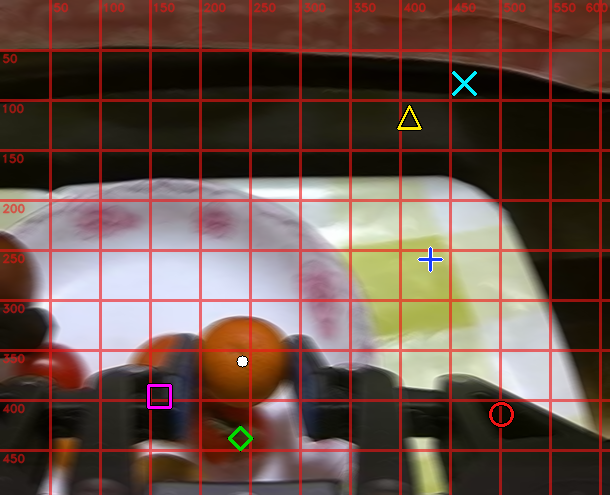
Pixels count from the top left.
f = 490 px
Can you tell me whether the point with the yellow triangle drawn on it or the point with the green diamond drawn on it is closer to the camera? the point with the green diamond drawn on it
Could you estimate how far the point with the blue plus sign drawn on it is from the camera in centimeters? 24.1 centimeters
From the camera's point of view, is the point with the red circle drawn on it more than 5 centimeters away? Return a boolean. true
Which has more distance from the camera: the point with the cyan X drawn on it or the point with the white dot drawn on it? the point with the cyan X drawn on it
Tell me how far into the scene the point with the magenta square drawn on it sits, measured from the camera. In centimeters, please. 9.9 centimeters
